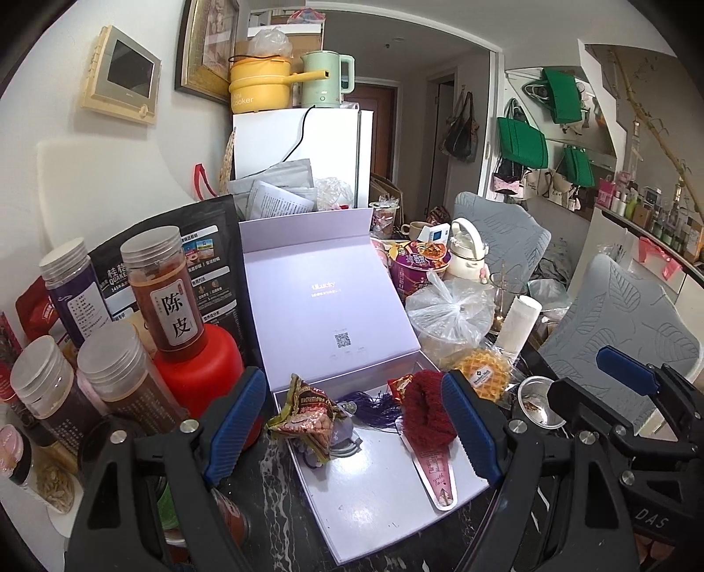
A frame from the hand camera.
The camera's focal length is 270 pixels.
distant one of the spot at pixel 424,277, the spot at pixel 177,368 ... The spot at pixel 424,277.
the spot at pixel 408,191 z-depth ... 335.2 centimetres.
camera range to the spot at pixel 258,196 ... 50.7 centimetres.
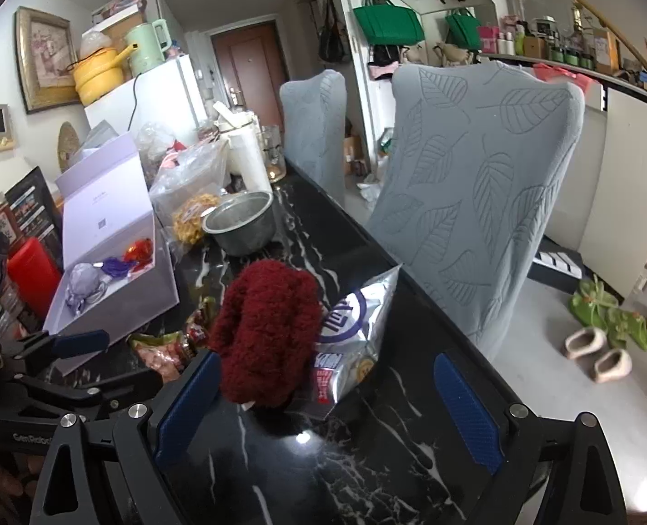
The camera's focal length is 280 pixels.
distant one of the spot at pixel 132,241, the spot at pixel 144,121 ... The spot at pixel 144,121.
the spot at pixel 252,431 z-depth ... 17.2 centimetres.
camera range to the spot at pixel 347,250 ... 31.9 centimetres.
